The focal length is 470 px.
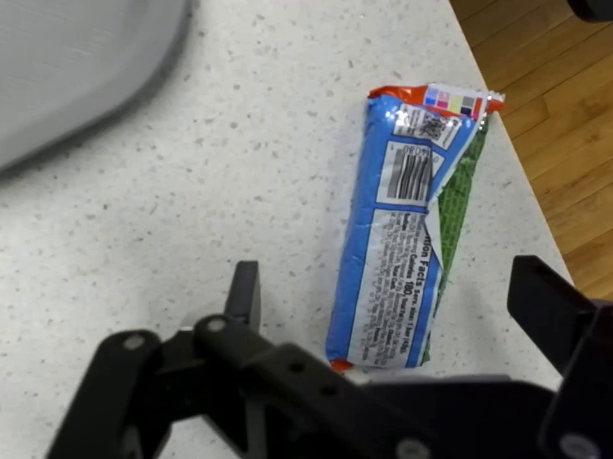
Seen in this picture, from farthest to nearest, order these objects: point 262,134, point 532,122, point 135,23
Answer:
point 532,122, point 262,134, point 135,23

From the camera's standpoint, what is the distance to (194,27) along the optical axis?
0.552 feet

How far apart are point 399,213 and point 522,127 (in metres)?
1.043

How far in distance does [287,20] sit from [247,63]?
2.1 cm

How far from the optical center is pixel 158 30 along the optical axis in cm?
15.1

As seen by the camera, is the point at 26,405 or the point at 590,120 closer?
the point at 26,405

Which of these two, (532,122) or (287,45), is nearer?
(287,45)

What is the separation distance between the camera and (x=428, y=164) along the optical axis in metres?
0.174

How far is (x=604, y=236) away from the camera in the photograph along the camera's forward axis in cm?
120.0

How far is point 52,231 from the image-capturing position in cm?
18.7

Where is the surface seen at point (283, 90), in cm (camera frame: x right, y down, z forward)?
(-0.9, -5.3, 17.9)

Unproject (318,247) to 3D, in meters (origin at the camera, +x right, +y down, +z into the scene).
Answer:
(0.005, 0.008, 0.201)

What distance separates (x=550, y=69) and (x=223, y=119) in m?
1.093

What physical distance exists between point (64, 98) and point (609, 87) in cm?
123.8

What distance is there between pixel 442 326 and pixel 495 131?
91 millimetres

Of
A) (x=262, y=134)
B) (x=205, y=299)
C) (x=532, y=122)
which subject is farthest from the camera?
(x=532, y=122)

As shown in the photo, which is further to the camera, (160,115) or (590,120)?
(590,120)

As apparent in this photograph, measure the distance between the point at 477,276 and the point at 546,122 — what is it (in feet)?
3.389

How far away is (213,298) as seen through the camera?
20.4cm

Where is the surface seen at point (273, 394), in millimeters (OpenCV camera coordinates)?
(-6, 31, 88)

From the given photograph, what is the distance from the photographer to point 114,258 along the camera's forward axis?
0.634ft

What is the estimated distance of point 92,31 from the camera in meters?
0.163

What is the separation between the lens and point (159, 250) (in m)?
0.194
